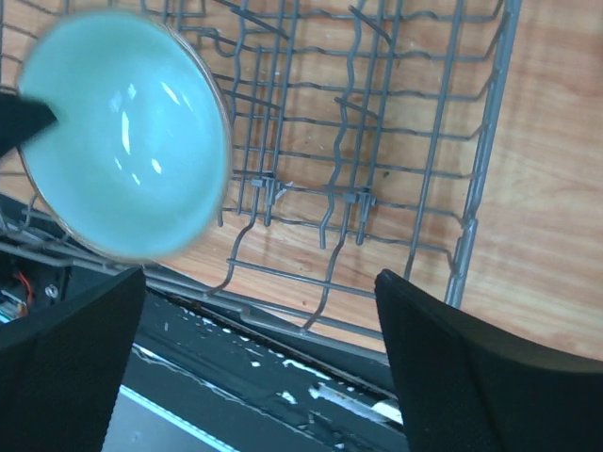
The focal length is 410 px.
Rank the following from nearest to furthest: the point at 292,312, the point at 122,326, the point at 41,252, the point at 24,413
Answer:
the point at 24,413 → the point at 122,326 → the point at 292,312 → the point at 41,252

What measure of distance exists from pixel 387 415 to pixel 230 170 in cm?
28.6

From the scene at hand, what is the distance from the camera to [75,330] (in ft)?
0.311

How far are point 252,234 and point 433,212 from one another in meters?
0.160

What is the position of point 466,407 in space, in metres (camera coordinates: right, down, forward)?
(0.032, 0.036, 0.082)

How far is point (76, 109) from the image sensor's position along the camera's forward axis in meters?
0.203

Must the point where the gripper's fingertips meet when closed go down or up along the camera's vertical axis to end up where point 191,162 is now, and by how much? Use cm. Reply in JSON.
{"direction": "up", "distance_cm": 5.1}

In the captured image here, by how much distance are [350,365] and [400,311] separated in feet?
0.879

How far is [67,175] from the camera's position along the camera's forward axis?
0.676ft

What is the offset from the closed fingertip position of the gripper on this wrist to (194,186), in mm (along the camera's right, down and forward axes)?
(-38, -38, 51)

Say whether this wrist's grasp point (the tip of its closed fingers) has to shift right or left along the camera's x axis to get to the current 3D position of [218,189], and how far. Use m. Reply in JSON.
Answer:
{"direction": "left", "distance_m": 0.022}

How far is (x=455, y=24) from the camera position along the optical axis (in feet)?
1.009

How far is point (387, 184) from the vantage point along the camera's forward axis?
1.112 ft

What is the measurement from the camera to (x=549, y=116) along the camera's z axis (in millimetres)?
301

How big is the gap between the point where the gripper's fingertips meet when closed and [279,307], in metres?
0.233

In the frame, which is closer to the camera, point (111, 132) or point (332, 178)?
point (111, 132)

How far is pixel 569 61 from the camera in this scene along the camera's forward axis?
0.294m

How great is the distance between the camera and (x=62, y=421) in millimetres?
90

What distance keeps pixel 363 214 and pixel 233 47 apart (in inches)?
7.58

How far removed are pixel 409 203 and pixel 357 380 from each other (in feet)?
0.546

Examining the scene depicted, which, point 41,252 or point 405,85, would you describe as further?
point 41,252

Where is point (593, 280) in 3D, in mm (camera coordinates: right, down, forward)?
(210, 39, 304)

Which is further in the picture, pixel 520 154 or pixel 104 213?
pixel 520 154

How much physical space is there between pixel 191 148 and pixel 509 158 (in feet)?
0.779

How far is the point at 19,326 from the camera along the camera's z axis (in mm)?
86

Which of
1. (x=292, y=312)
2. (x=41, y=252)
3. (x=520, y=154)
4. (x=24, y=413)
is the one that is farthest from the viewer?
(x=41, y=252)

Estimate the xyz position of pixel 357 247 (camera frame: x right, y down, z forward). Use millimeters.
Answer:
(48, 18, 352)
